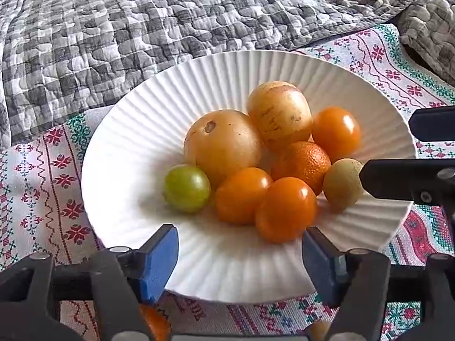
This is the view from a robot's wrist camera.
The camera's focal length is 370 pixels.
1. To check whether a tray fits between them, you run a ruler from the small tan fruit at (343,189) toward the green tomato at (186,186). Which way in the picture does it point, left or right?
left
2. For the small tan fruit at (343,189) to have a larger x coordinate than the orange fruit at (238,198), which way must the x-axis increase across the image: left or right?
right
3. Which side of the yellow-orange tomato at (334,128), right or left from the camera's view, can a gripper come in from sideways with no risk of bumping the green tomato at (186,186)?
right
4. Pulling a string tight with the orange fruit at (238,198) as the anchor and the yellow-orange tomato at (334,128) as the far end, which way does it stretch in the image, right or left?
right
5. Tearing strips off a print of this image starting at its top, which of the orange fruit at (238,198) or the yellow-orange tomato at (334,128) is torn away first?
the yellow-orange tomato
